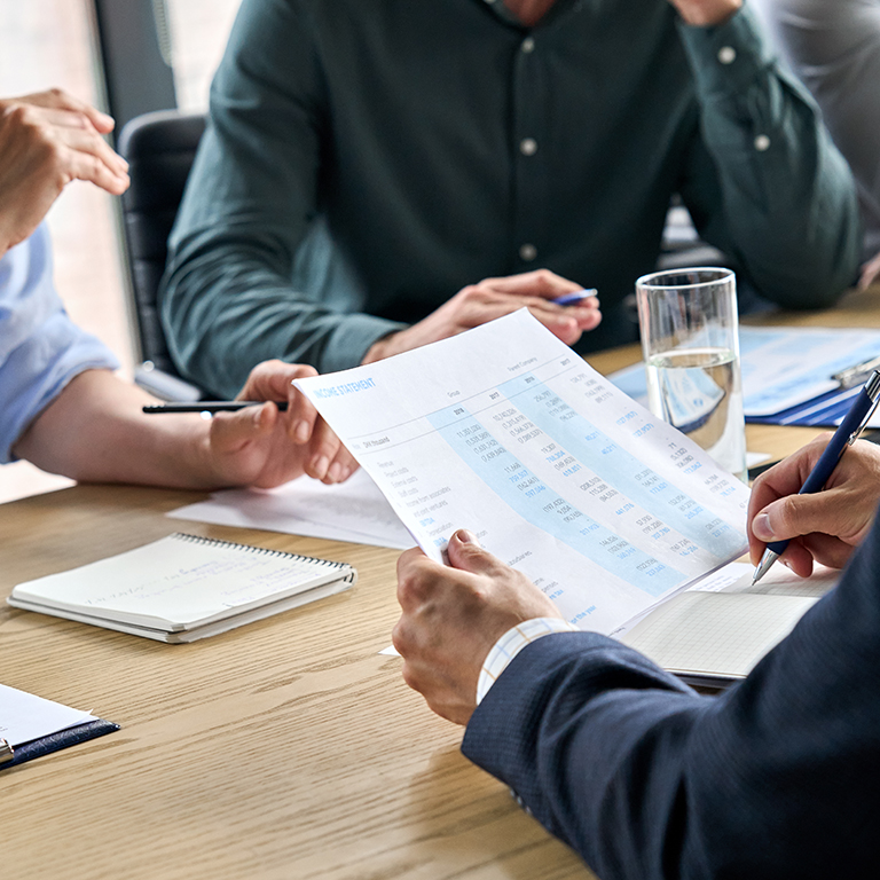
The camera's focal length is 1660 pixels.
- physically larger of the spiral notebook at x=183, y=587, the glass of water: The spiral notebook
- estimated depth of the spiral notebook at x=183, y=587: 1.06 meters
- estimated width of the black pen at x=210, y=406: 0.01 meters
- the black pen at x=210, y=406 z-depth: 1.27 meters
- the glass of water span across: 0.06 meters
